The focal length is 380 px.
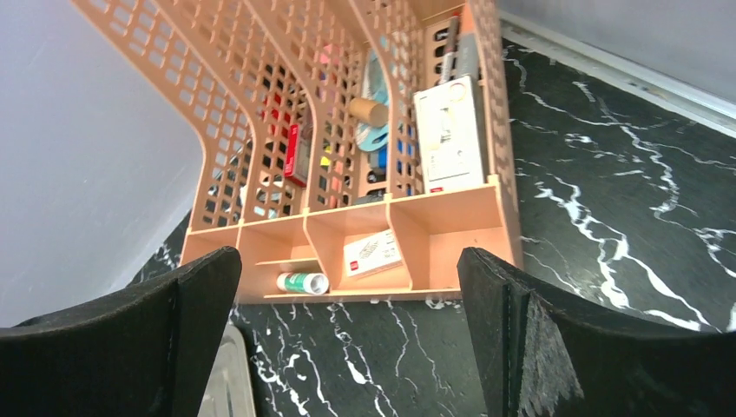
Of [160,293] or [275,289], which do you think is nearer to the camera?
[160,293]

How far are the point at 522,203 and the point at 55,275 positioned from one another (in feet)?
2.094

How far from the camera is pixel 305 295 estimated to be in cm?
35.2

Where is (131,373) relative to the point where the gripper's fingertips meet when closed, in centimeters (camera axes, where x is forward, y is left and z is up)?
(-6.9, 4.3, -1.8)

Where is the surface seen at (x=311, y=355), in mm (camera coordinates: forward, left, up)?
(379, 58, -145)

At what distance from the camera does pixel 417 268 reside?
32.0 centimetres

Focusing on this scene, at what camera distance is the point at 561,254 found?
29.9 centimetres

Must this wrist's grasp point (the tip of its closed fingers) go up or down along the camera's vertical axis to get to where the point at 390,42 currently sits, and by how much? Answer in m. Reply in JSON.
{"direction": "up", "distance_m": 0.166}

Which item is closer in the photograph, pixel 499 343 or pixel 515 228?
pixel 499 343

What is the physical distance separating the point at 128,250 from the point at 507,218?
57.4cm

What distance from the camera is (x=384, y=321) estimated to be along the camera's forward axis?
0.354m

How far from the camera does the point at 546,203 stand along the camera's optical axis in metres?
0.317

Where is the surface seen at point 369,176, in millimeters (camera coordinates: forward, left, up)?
(411, -1, 39)

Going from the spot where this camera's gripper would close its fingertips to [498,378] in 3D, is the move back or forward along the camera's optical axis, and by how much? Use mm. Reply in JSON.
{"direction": "back", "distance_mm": 41}

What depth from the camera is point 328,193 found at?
0.363 meters

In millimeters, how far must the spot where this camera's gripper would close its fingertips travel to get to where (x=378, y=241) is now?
185

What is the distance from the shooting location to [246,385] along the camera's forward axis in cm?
40.1

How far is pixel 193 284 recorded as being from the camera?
0.110 m

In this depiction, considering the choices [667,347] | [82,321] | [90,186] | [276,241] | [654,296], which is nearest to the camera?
[667,347]

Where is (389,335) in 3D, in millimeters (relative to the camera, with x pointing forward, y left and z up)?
(346, -19, -113)

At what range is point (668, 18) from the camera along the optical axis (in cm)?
27.8

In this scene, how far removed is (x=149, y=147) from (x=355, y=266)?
0.360m

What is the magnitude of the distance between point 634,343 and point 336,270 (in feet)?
0.984

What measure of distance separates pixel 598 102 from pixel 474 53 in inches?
4.75

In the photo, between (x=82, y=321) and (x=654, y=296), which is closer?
(x=82, y=321)

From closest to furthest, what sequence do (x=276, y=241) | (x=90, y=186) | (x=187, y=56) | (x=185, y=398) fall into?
(x=185, y=398) → (x=276, y=241) → (x=187, y=56) → (x=90, y=186)

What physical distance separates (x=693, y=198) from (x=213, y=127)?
0.472 m
